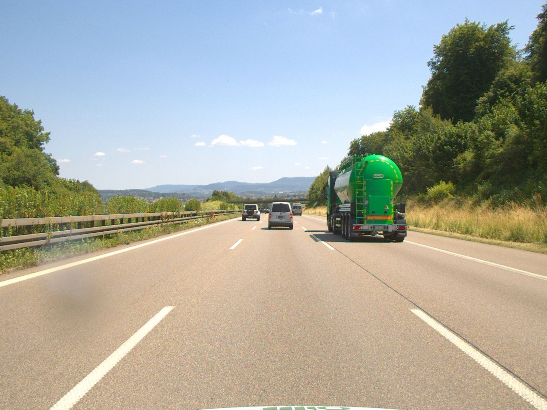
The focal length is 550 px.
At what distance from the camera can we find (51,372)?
197 inches

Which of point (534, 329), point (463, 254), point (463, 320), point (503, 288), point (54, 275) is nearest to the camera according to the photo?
point (534, 329)

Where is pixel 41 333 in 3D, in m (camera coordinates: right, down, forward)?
(-2.77, 1.47, 6.61)

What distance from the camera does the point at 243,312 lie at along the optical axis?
7946mm

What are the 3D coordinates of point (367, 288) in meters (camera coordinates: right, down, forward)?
(1.77, 1.50, 10.45)

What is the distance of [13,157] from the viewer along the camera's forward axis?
77026mm

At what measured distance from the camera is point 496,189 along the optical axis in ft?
122

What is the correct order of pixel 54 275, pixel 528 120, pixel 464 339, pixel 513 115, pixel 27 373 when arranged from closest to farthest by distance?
1. pixel 27 373
2. pixel 464 339
3. pixel 54 275
4. pixel 528 120
5. pixel 513 115

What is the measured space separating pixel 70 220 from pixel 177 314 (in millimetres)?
11533

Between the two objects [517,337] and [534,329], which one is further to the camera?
[534,329]

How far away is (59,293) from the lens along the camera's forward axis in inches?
377

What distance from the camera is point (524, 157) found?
39399 millimetres

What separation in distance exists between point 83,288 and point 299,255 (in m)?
8.43

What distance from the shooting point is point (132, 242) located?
2250 cm

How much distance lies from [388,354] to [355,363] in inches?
18.6

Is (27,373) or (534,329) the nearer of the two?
(27,373)

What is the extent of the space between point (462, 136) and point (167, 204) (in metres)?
31.2

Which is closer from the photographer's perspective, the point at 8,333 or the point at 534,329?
the point at 8,333

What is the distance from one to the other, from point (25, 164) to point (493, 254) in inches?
2835

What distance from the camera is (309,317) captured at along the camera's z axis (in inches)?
304

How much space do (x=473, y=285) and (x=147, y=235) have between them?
58.9 ft

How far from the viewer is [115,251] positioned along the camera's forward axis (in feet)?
61.0

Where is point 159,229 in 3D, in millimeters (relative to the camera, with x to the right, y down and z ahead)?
(-5904, 1211, 28739)
